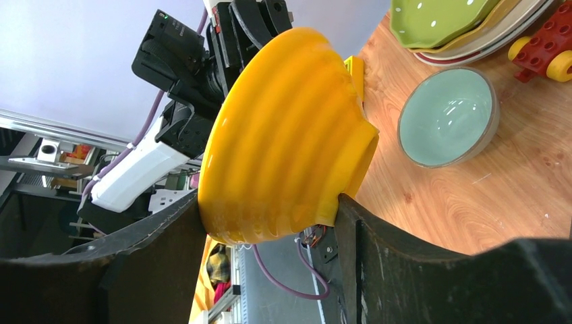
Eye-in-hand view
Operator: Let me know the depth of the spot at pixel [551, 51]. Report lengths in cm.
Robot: The camera is 27.7 cm from the spot at pixel [551, 51].
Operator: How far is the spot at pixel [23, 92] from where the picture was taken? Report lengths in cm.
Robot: That's 65.4 cm.
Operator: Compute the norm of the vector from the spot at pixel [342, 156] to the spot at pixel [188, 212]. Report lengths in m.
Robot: Around 0.071 m, point to point.
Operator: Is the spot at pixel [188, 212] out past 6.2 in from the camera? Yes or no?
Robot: no
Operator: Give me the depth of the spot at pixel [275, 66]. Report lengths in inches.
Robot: Approximately 4.5 in.
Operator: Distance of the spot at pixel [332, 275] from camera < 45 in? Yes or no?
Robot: yes
